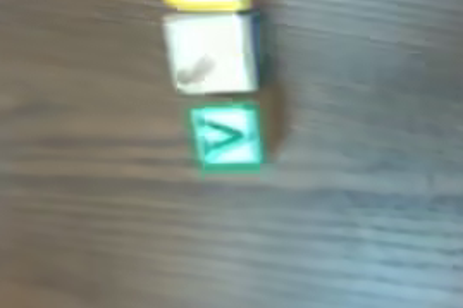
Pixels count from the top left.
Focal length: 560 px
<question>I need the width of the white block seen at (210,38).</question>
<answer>3.4 cm</answer>
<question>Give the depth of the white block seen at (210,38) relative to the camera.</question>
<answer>21.2 cm</answer>
